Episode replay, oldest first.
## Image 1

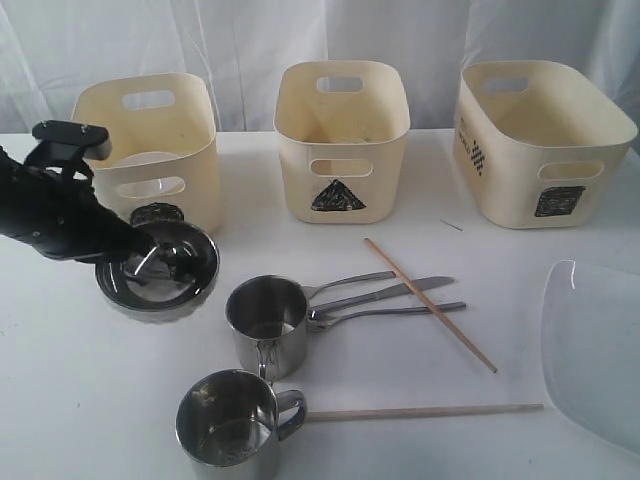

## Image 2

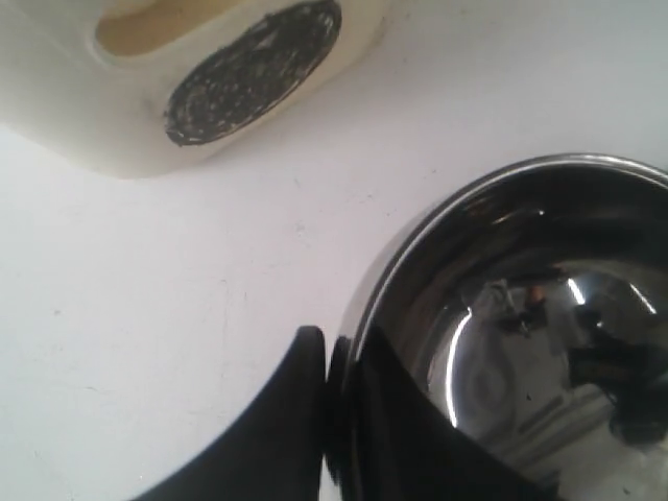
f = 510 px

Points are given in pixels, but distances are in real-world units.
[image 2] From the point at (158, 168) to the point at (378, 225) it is 90 millimetres.
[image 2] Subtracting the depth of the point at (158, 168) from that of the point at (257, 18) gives -60 millimetres.
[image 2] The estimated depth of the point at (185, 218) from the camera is 212 millimetres.
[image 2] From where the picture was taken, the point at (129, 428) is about 196 millimetres away.
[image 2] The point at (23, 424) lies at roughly 194 millimetres from the camera.
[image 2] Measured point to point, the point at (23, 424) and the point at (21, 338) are 32 millimetres apart.
